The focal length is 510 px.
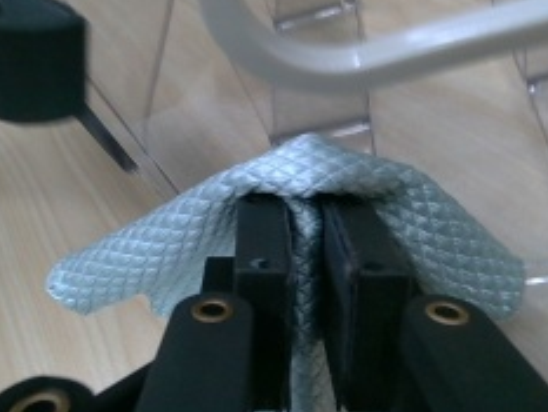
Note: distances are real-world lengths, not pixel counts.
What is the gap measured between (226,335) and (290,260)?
0.056ft

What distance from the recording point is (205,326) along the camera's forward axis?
0.07 metres

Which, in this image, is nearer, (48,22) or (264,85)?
(48,22)

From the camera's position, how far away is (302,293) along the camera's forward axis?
8.9 centimetres

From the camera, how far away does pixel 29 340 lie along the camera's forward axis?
7.70 inches

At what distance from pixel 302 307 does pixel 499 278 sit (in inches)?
1.42

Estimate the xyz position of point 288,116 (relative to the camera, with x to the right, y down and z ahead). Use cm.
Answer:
(0.6, -3.9, 22.3)

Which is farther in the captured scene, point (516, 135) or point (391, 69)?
point (516, 135)

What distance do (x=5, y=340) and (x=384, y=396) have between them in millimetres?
176

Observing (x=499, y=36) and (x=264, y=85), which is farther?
(x=264, y=85)

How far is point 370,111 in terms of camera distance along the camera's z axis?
0.688 ft

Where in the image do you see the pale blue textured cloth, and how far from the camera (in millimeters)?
(151, 250), 92 millimeters

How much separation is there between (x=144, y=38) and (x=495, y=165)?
211 millimetres

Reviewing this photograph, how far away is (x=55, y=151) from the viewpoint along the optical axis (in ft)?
0.85

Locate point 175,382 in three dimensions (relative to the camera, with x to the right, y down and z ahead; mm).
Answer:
(-11, 19, 55)

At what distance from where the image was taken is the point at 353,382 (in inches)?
2.92

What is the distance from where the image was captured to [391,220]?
0.10 metres

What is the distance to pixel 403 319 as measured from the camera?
0.224 ft
